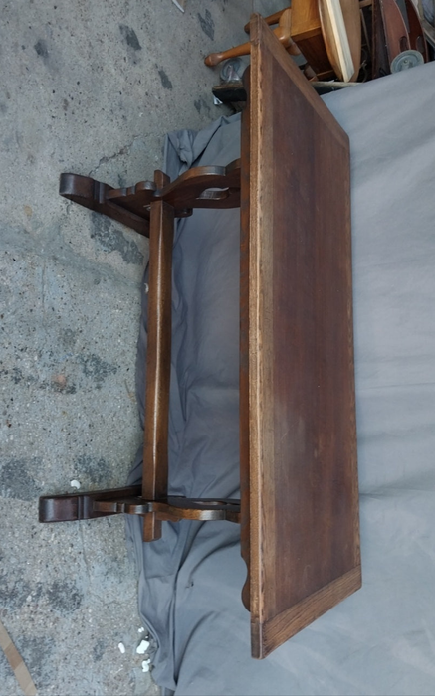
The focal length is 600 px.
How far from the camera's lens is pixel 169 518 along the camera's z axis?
132 centimetres

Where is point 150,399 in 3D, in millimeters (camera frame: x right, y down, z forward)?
(-164, 126, 1463)

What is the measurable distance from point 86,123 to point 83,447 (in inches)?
32.3

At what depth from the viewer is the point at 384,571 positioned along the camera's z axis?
1372 mm

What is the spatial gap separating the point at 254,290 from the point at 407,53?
1.20 m

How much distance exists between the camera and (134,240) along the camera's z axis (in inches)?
65.4

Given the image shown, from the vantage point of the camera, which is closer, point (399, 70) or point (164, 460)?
point (164, 460)

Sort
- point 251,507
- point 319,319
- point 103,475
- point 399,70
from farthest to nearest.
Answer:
point 399,70, point 103,475, point 319,319, point 251,507

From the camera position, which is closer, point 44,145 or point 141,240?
point 44,145

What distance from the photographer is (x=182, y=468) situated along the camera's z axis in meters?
1.58

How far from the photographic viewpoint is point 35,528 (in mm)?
1323

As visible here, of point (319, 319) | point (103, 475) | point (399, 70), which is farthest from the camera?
point (399, 70)

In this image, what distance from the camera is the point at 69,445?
4.65 feet

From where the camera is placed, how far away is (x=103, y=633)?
1467mm

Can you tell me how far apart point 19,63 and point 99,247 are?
45 cm

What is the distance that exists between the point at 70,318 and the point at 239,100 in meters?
1.01

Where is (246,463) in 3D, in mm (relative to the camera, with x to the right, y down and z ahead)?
(50, 199, 1025)

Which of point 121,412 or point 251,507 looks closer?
point 251,507

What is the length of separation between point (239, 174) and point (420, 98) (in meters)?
0.56

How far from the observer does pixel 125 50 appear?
1.69 m

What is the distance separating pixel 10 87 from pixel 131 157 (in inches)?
16.1

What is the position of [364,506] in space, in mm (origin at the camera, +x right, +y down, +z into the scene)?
(352, 379, 1423)

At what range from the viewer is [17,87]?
4.42 ft
